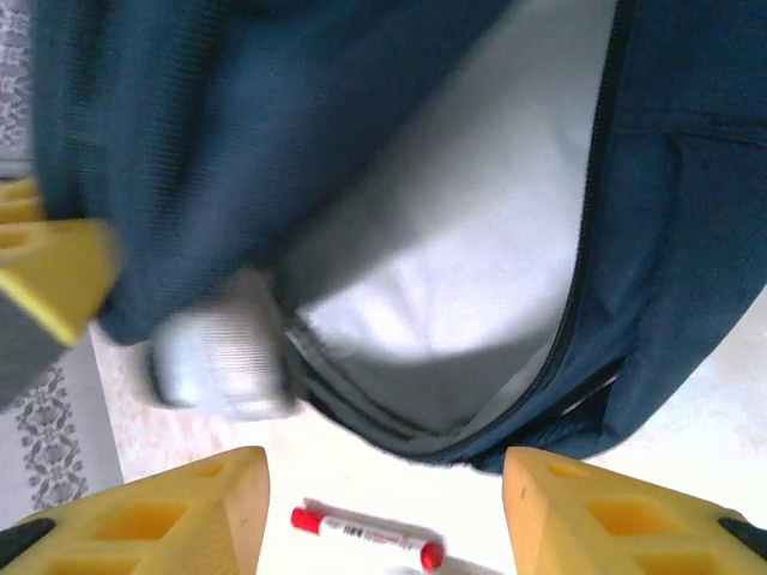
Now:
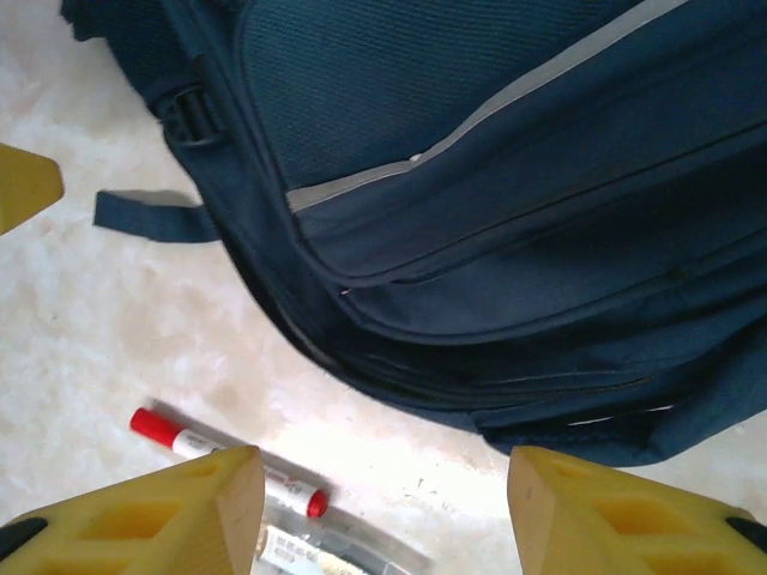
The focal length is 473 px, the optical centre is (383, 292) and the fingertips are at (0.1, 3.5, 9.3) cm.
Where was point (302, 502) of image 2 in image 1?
[415, 557]
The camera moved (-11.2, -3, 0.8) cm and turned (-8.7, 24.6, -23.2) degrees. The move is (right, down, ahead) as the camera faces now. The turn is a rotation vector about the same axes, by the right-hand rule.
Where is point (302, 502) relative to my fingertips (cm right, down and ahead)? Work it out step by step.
In image 1: (415, 557)
Lens distortion: small
Without the rotation = (415, 557) rotated by (8.7, -24.6, 23.2) degrees = (113, 443)
Disparity in x = 113 - 302 = -189 px
Pixels from centre = 113 - 383 = -270 px
Depth = (focal length · move right - pixels from centre · move ahead) / disparity = (473 · (-11.2) - (-270) · 0.8) / (-189) = (-5297.6 - (-216)) / (-189) = -5081.6 / (-189) = 26.9 cm
Right of the camera = (x - centre x) · depth / focal length = (302 - 383) · 26.9 / 473 = -4.6 cm
Down from the camera = (y - centre y) · depth / focal length = (502 - 292) · 26.9 / 473 = 11.9 cm
Offset = (right, down, depth) - fingertips = (-4.6, 11.9, 26.9) - (0.1, 3.5, 9.3) = (-4.7, 8.4, 17.6) cm
Would the fingertips close on that exact spot? no
